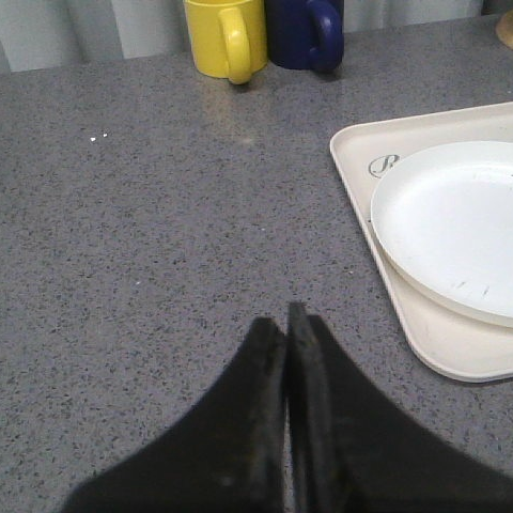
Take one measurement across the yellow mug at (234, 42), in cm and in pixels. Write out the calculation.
Actual span ≈ 8.2 cm
Edge pixels: (190, 42), (265, 42)
Span in the image = 265 - 190 = 75 px
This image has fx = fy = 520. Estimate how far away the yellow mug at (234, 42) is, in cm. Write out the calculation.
Depth = focal length * actual span / span in the image = 520 * 8.2 / 75 = 56.9 cm
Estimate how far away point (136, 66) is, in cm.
62.7
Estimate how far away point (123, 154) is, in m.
0.488
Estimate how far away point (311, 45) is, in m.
0.572
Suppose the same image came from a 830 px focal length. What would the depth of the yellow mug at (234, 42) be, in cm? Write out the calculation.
Depth = focal length * actual span / span in the image = 830 * 8.2 / 75 = 90.7 cm
